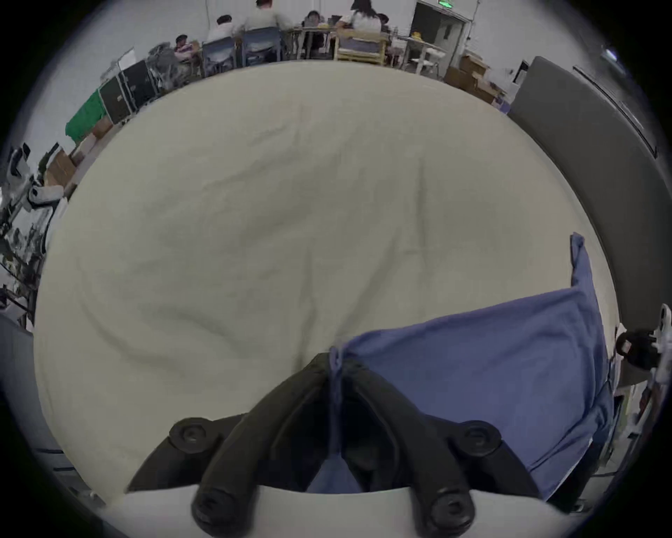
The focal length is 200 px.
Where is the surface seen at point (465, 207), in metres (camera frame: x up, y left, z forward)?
(0.079, -0.165, 0.211)

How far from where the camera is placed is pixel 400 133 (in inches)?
10.56

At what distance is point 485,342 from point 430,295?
7.6 centimetres

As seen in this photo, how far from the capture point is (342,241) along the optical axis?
17.7cm

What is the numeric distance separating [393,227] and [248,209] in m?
0.147

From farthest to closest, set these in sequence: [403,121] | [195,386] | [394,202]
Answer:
[403,121] → [394,202] → [195,386]

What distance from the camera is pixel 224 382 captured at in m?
0.123

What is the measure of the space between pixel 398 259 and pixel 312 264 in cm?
7.7

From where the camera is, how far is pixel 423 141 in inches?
10.49

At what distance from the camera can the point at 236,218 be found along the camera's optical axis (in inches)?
7.12

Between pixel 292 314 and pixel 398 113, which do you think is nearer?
pixel 292 314

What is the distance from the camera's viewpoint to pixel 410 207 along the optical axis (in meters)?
0.200

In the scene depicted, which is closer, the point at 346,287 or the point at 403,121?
the point at 346,287

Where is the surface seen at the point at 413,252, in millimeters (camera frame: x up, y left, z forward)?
(16, -73, 178)

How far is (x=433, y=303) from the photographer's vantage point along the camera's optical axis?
0.160 meters

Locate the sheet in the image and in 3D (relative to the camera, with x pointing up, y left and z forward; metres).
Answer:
(254, 219), at (0.050, 0.080, 0.181)

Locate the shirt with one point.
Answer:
[491,382]

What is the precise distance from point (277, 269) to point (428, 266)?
13.6 cm

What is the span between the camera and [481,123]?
38.5cm
